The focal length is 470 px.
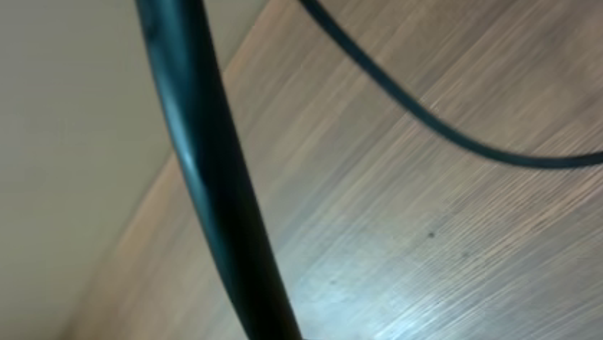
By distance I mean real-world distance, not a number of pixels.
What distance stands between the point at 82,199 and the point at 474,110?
1.766 feet

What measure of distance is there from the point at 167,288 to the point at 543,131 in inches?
21.18

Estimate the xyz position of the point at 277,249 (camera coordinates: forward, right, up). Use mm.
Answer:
(536, -28, -92)

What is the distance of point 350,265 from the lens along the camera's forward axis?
1.535ft

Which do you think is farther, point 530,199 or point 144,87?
point 144,87

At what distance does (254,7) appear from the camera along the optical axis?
558mm

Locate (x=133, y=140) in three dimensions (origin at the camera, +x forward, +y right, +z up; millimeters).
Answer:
(623, -225, 39)

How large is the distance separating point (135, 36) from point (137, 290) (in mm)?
415

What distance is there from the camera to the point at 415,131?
0.427 meters

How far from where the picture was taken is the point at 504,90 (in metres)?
0.378

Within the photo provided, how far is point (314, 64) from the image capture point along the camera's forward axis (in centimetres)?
50.8

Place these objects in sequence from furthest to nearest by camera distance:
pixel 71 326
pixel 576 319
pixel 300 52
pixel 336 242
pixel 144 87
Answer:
pixel 71 326
pixel 144 87
pixel 300 52
pixel 336 242
pixel 576 319

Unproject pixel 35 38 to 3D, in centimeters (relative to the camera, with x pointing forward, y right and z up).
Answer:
(45.4, -25.9, 12.8)

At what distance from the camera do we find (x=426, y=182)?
1.370ft

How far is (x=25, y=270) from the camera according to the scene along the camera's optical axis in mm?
716

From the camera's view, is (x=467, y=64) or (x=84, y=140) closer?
(x=467, y=64)

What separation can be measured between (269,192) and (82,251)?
39.8cm

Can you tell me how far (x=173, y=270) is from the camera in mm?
671

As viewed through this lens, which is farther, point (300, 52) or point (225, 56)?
point (225, 56)

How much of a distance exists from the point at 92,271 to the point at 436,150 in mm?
660

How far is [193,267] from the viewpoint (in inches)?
25.17

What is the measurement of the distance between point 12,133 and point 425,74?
0.449 metres

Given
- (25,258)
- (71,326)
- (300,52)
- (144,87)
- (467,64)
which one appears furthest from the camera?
(71,326)
